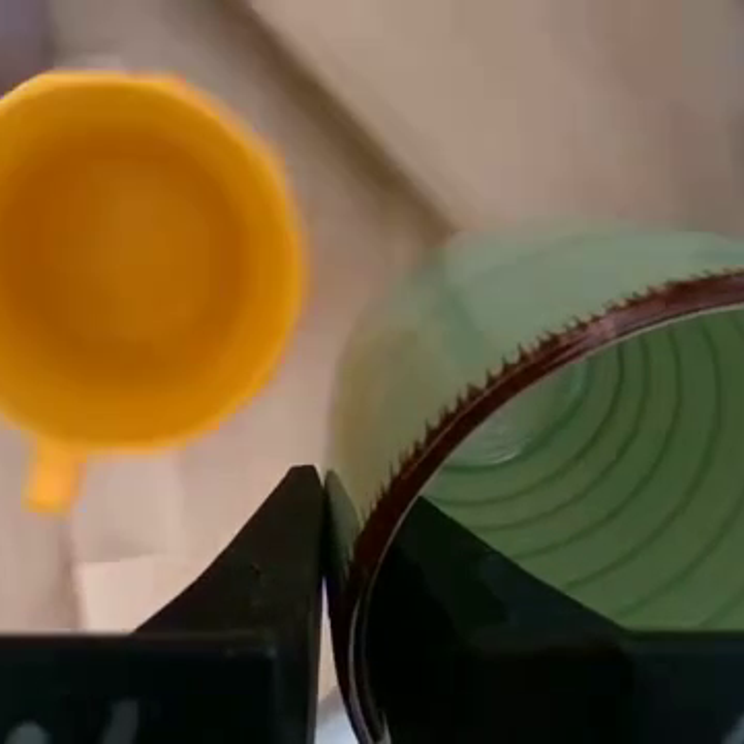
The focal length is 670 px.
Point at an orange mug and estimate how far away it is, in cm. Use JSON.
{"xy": [108, 249], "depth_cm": 23.5}
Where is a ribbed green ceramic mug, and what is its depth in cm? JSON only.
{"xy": [649, 401], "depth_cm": 13.6}
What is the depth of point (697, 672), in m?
0.034
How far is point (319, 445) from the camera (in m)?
0.277
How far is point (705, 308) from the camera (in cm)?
7.2
